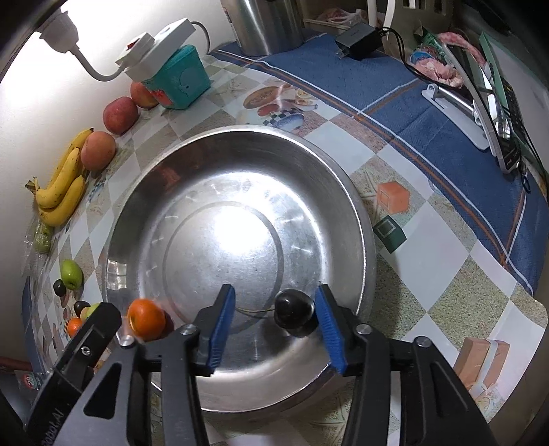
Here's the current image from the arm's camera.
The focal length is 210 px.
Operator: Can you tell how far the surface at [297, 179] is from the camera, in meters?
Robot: 0.163 meters.
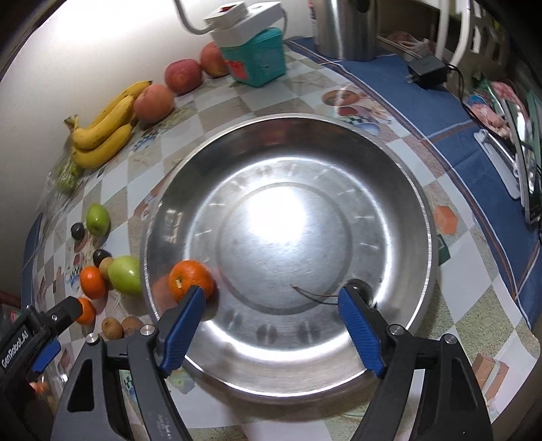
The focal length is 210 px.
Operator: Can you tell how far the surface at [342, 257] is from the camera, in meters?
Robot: 0.155 meters.
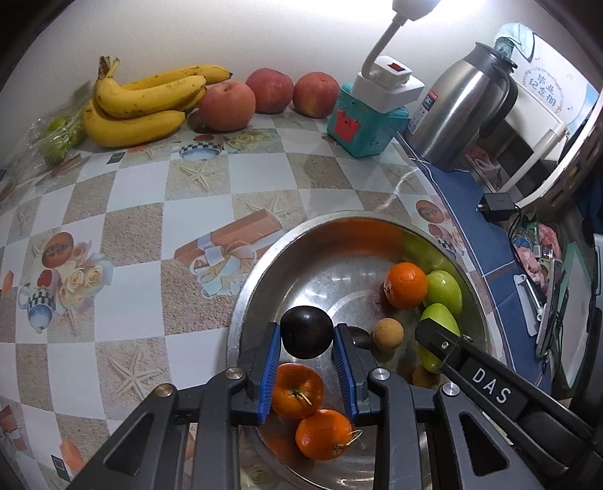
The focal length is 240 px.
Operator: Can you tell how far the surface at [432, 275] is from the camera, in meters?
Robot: 0.191 meters.
